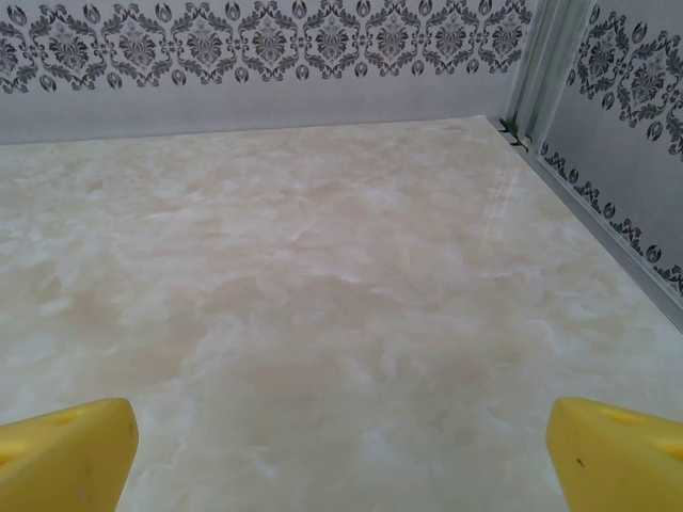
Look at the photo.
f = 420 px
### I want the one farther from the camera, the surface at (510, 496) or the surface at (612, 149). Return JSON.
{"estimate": "surface at (612, 149)"}

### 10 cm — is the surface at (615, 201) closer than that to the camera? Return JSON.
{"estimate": false}

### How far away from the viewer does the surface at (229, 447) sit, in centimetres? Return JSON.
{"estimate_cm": 18.1}

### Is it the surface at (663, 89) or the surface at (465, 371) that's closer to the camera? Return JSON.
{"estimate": "surface at (465, 371)"}

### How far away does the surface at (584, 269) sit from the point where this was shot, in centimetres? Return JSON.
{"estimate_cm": 27.1}

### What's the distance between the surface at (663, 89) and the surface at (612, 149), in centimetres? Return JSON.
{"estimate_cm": 5.6}

